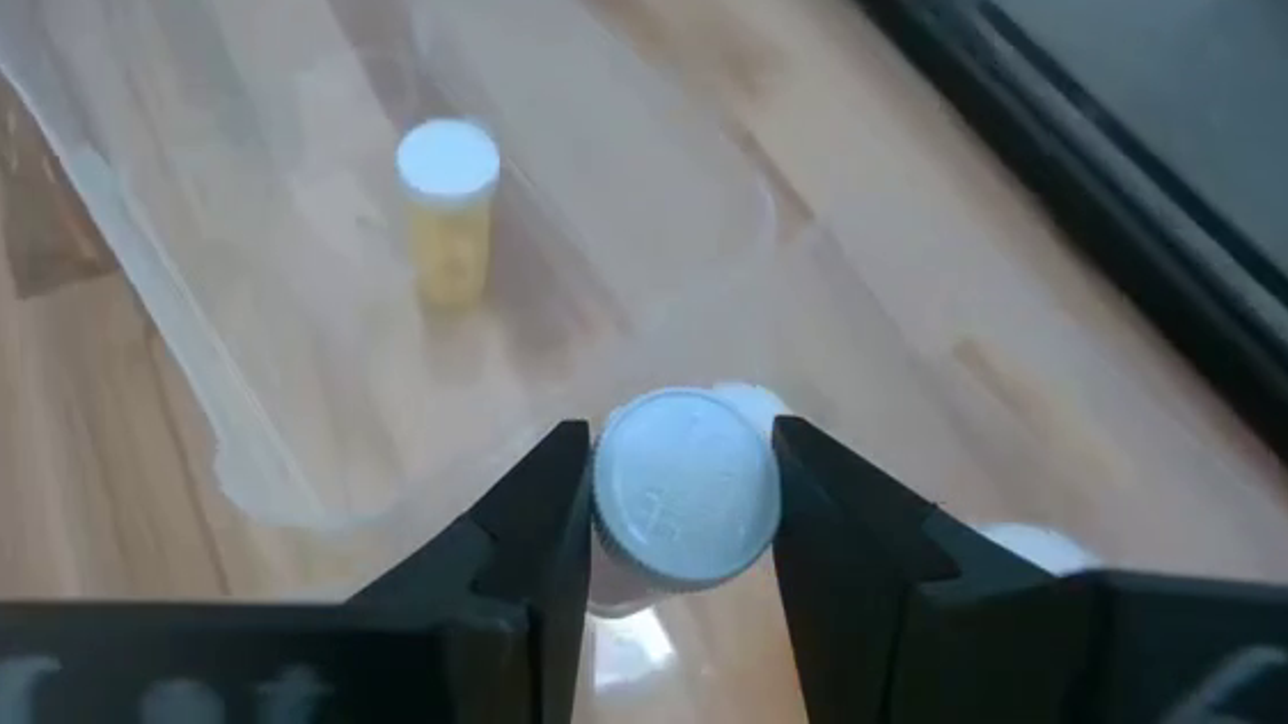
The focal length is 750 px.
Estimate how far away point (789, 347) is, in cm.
25.9
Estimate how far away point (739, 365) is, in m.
0.253
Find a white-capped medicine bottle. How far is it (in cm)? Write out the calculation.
Location: (686, 489)
Edge pixels: (685, 592), (691, 388)
Size in the image = sqrt((691 - 685)^2 + (592 - 388)^2) = 204 px
Actual size ≈ 2.7 cm
Distance = focal length * actual size / size in the image = 750 * 2.7 / 204 = 9.9 cm
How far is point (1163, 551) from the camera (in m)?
0.239
